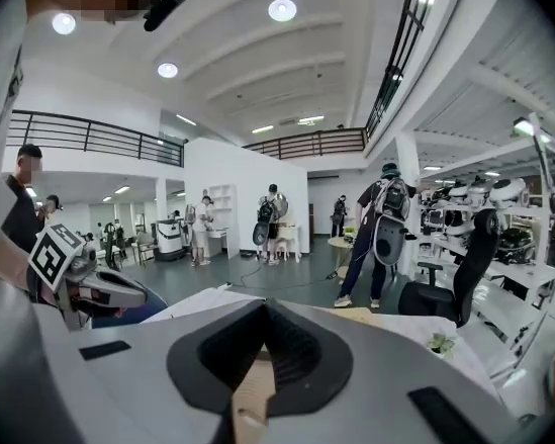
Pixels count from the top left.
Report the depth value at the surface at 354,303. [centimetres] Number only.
162
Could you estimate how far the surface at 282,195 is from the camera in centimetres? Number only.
343
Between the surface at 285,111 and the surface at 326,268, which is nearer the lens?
surface at 326,268
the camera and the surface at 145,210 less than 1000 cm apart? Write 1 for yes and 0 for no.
1
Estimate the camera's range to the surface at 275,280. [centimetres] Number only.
240
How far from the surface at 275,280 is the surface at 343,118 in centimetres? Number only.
764
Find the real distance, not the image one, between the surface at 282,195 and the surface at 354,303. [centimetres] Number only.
253
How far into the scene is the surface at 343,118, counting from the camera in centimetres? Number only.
624
